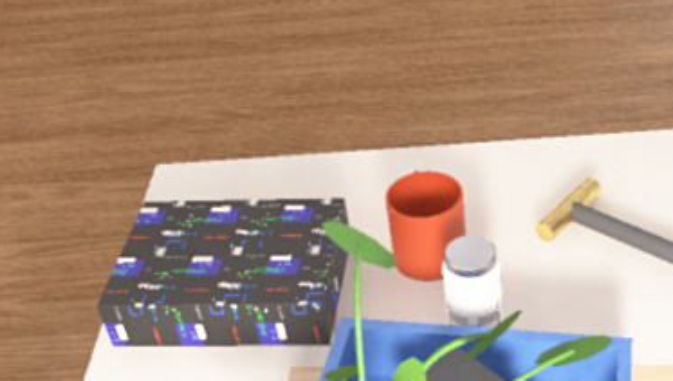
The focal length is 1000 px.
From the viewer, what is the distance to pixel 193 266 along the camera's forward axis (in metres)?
1.164

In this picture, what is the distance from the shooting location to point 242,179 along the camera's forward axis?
4.587 feet

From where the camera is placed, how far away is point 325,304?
3.629 ft

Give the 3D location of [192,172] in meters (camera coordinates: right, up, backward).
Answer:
(-0.198, 0.024, -1.428)

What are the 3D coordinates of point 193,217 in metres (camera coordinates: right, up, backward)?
(-0.170, -0.033, -1.236)

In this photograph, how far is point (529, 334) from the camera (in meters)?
0.989

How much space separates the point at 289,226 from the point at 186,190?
250 millimetres

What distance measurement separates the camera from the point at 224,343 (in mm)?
1144

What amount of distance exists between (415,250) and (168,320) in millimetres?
287

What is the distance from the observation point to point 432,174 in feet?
3.919

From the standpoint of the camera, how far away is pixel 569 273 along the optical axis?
1.160 m

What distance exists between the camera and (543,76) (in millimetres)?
2650

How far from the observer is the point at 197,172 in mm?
1426

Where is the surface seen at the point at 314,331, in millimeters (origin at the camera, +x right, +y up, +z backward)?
(-24, -155, -1112)
